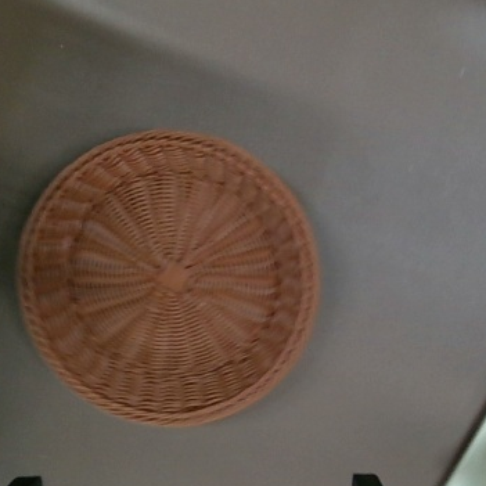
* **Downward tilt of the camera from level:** 85 deg
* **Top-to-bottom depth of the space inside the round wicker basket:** 42 mm
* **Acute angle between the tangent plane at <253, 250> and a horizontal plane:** 5 deg
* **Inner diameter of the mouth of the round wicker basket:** 277 mm
